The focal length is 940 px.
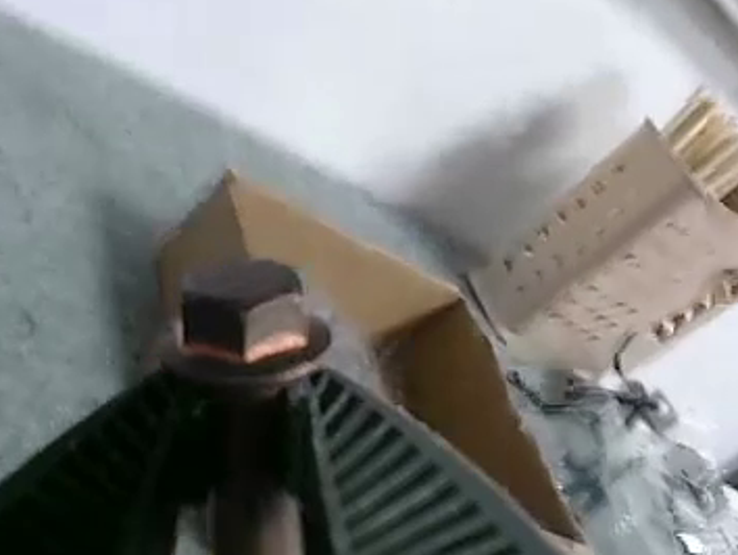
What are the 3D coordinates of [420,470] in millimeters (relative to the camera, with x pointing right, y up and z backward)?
(6, -21, -106)

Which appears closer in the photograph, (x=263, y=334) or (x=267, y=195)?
(x=263, y=334)

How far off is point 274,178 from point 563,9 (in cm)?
21.0

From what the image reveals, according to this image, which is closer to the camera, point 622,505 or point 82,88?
point 82,88

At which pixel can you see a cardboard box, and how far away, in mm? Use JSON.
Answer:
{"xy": [417, 339], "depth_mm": 477}

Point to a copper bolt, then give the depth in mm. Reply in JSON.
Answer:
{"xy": [242, 322], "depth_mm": 123}

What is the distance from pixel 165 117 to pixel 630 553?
34.0cm

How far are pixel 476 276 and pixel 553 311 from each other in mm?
58

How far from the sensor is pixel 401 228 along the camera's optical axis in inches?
24.59

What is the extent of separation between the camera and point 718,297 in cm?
66.5

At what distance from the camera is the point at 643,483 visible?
605 mm

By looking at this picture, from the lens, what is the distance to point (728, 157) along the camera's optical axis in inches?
25.88

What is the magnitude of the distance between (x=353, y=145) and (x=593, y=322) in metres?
0.198

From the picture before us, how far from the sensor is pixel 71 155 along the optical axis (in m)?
0.395

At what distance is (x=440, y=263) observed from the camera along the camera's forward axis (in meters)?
0.633

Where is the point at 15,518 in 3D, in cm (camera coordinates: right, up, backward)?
(-3.7, -2.5, -9.7)

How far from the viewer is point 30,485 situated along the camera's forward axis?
103mm

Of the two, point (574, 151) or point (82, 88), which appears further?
point (574, 151)

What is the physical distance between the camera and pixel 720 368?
0.948 m
